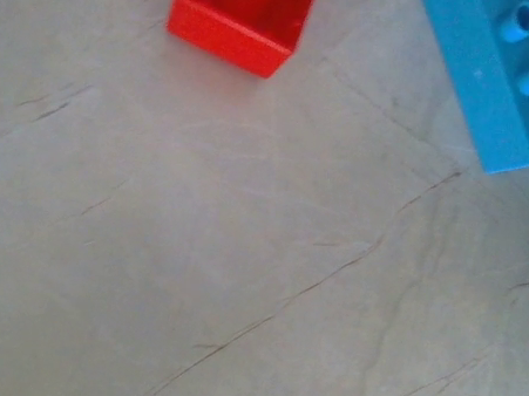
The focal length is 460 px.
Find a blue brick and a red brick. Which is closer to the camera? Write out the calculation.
Blue brick: pixel (524, 66), depth ≈ 13.0 cm
Red brick: pixel (243, 19), depth ≈ 10.9 cm
Depths: 10.9 < 13.0
Closer to the camera: red brick
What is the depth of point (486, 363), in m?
0.156
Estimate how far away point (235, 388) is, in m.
0.137
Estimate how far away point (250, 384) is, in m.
0.138
